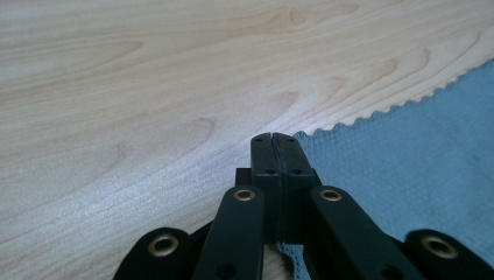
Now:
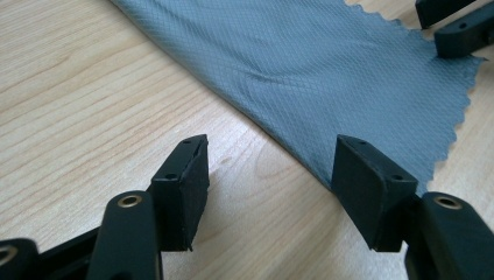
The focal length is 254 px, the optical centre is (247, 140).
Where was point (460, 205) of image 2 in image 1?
on the gripper
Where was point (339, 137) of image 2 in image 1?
on the gripper
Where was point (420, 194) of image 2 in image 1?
on the gripper
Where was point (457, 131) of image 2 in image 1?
out of view
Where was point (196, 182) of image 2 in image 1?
on the gripper
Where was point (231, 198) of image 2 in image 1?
out of view
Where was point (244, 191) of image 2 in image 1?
out of view
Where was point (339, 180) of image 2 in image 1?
on the gripper
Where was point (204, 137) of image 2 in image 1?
on the gripper
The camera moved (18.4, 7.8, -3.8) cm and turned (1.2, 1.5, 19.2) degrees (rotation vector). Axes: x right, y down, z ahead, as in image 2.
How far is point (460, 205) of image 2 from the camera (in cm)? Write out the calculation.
Same point in image 1: it moves with the camera, so can't triangulate
Depth ≈ 6.1 cm
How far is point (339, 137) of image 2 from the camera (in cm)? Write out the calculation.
Same point in image 1: it moves with the camera, so can't triangulate
Depth ≈ 8.9 cm
